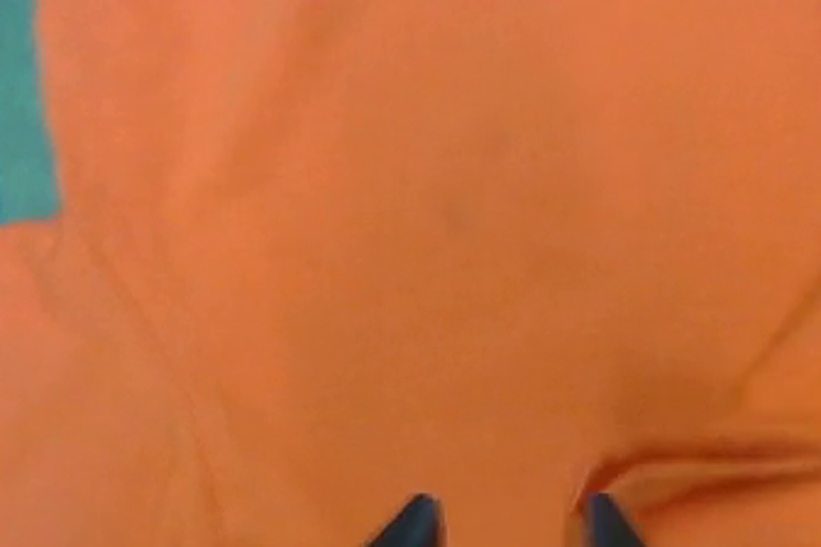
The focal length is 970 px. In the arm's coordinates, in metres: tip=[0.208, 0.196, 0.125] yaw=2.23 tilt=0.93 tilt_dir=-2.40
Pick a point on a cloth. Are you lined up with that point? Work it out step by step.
Cloth: at (814, 179)
Spot straight below the gripper: (568, 487)
Gap right in the picture ≈ 0.065 m
Gap up in the picture ≈ 0.079 m
Picture right, in the arm's axes = (cos(yaw), sin(yaw)) = (cos(2.23), sin(2.23)) = (-0.612, 0.790)
Picture up, in the arm's axes = (-sin(yaw), cos(yaw)) = (-0.790, -0.612)
Move = gap right · picture right + gap up · picture up = 0.065 · (-0.612, 0.790) + 0.079 · (-0.790, -0.612) = (-0.102, 0.003) m
Goal = tip + move = (0.208, 0.196) + (-0.102, 0.003) = (0.106, 0.199) m
Distance to move = √((-0.102)² + 0.003²) = 0.102 m
Lined up (within 0.02 m)? 0.102 ≥ 0.02, so no
